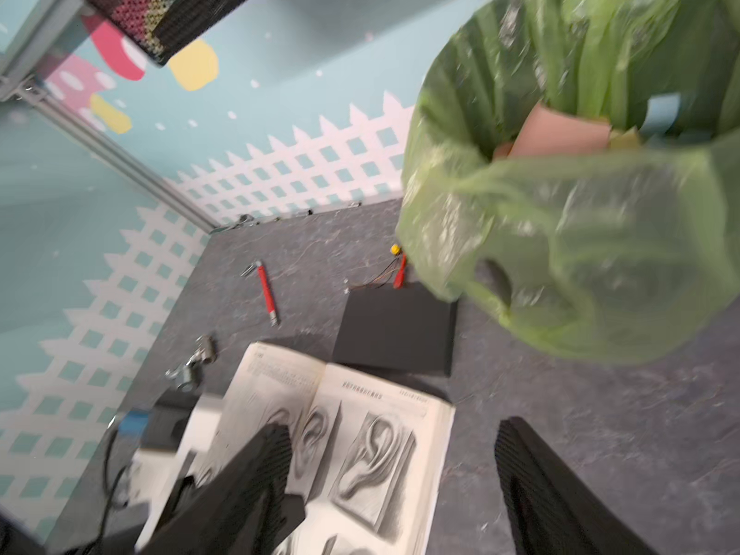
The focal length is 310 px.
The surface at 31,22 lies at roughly 464 millimeters from the camera.
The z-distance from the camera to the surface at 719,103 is 193 millimeters.
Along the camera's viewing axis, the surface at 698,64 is 190 millimeters out.
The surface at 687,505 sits 223 millimeters from the camera.
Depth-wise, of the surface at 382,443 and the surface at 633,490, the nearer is the surface at 633,490.
